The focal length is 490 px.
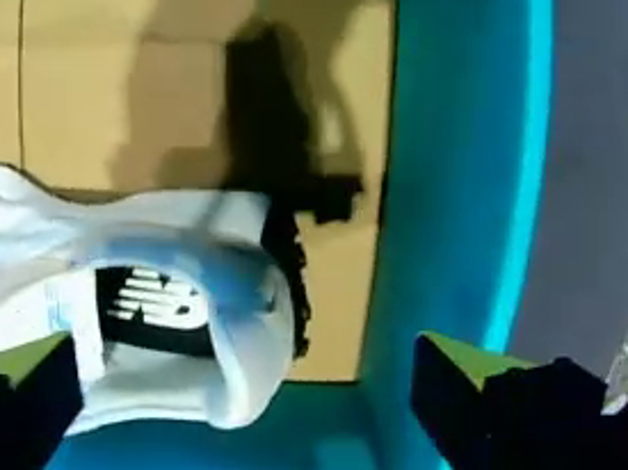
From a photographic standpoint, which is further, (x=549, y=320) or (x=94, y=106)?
(x=549, y=320)

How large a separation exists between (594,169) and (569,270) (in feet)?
0.236

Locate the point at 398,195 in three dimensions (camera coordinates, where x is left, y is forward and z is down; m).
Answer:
(-0.045, 0.251, -0.020)

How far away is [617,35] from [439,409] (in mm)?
293

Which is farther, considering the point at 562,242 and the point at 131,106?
the point at 562,242

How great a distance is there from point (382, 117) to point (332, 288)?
0.339ft

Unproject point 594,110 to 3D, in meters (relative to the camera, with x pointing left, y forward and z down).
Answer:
(-0.191, 0.277, -0.074)

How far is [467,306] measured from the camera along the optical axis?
0.166 m

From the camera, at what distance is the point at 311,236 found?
0.275 m

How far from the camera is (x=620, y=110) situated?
0.279 m

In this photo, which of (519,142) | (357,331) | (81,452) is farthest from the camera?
(357,331)

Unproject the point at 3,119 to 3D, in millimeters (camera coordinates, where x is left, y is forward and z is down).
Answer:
(180, 234, -62)

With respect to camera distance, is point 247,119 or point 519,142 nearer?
point 519,142

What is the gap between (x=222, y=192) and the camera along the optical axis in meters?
0.253

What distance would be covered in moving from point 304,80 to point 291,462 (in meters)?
0.202

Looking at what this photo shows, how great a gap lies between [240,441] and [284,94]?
0.189 m

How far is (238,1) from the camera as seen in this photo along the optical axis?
0.230 m

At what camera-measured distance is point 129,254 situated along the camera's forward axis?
179 millimetres

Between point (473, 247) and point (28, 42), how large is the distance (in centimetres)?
25.0

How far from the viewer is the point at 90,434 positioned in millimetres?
225

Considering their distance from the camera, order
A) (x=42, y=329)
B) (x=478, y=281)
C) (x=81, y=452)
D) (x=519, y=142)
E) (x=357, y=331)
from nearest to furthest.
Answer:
(x=519, y=142) → (x=478, y=281) → (x=42, y=329) → (x=81, y=452) → (x=357, y=331)

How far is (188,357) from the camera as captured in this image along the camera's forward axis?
0.756ft

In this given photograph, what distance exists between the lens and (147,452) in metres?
0.223
